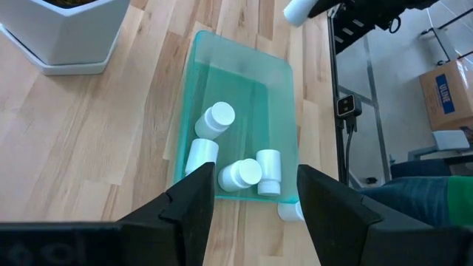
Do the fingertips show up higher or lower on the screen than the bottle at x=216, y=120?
The fingertips are lower in the camera image.
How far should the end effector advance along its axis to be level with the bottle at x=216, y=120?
The bottle at x=216, y=120: 22 centimeters.
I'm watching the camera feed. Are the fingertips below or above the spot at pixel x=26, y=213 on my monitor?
In the 2D image, the fingertips are above the spot at pixel x=26, y=213.
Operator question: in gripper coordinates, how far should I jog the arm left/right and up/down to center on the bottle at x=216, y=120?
Move the gripper 4 centimeters to the left and 4 centimeters down.
